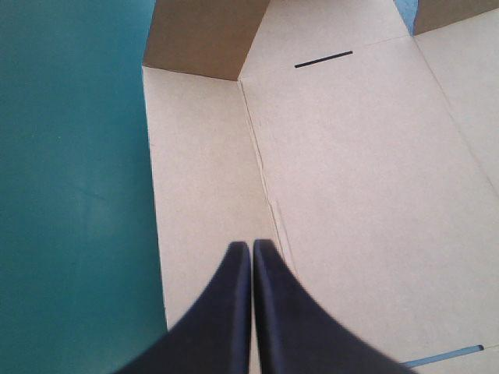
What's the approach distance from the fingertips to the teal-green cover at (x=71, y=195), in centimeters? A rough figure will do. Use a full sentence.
Measured along the approach axis, the fingertips are short of the teal-green cover at (x=71, y=195) by 24 centimeters.

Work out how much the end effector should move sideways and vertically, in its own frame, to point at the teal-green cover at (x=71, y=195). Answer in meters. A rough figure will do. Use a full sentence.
The alignment correction needed for the teal-green cover at (x=71, y=195) in gripper coordinates is 0.17 meters left and 0.09 meters down.

